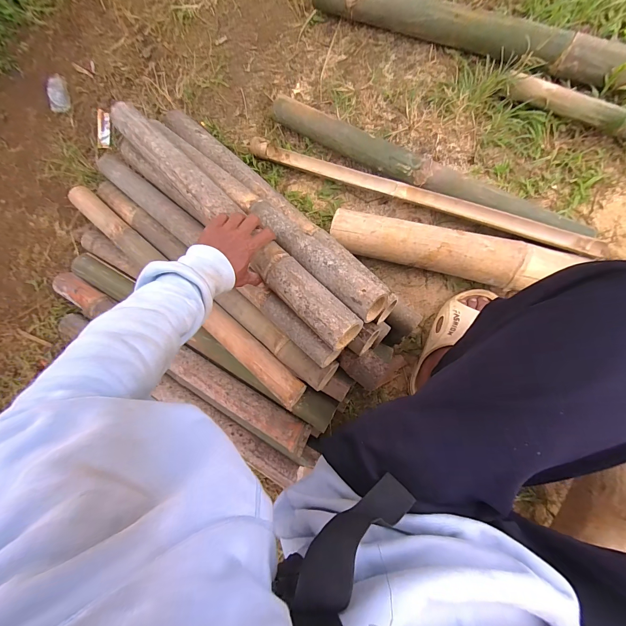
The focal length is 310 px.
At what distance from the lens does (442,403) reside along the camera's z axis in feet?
0.959

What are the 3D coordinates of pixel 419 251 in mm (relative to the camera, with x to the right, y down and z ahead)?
(203, -118, 583)

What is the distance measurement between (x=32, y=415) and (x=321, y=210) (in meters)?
0.629

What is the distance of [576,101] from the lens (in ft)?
1.870

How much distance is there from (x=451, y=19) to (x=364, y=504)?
86.6cm

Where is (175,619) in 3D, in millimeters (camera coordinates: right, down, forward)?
(-58, 128, 128)

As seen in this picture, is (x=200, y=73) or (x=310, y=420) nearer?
(x=310, y=420)

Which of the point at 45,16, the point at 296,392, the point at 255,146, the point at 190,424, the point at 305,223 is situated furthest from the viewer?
the point at 45,16

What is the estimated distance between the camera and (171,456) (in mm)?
229

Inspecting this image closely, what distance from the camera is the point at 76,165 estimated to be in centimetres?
76.1

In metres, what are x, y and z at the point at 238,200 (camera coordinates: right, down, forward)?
(-0.141, -0.211, 0.578)

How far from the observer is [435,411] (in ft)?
0.970

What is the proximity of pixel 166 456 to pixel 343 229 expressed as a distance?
1.613 ft

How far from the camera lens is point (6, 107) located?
0.812m

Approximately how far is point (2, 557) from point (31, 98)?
1.116 m

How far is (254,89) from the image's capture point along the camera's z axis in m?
0.742

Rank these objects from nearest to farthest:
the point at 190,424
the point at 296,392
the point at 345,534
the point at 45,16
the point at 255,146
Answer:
1. the point at 345,534
2. the point at 190,424
3. the point at 296,392
4. the point at 255,146
5. the point at 45,16

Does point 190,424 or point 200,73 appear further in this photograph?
point 200,73

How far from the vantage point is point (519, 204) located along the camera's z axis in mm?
583

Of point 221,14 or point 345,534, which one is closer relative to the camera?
point 345,534

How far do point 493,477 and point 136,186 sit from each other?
0.780 metres

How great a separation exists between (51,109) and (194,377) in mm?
802

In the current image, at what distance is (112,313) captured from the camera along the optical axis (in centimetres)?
31.1
